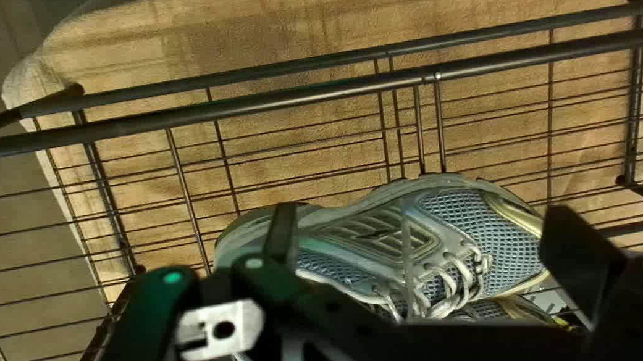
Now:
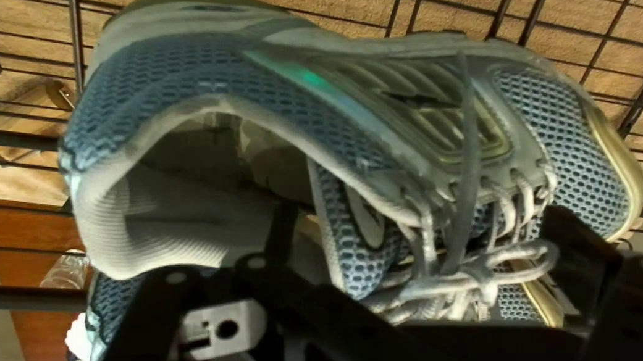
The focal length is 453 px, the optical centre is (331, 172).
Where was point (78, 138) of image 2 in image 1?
hidden
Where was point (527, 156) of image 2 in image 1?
[453, 242]
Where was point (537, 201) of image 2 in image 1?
[476, 264]
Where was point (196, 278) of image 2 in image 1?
on the gripper
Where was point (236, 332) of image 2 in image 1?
on the gripper
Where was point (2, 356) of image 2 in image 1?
out of view
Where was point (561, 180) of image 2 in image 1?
[488, 246]
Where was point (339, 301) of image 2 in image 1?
on the gripper
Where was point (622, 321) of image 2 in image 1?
on the gripper
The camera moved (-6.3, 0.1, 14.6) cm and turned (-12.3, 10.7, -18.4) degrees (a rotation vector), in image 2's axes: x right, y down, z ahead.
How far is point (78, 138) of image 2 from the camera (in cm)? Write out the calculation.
In image 1: hidden, so can't triangulate
Estimated depth ≈ 13.6 cm
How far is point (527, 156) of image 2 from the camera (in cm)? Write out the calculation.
In image 1: (453, 242)
Lens distortion: small
Corrected for the turn = (453, 242) rotated by (12.3, -10.7, 18.4) degrees = (354, 165)
Parallax in x = 354 − 527 = -173 px
Pixels from centre = 354 − 331 = 23 px
Depth = (focal length × move right − pixels from centre × move ahead) ÷ parallax = (453 × (-6.3) − 23 × 14.6) ÷ (-173) = (-2853.9 − 335.8) ÷ (-173) = -3189.7 ÷ (-173) = 18.4 cm
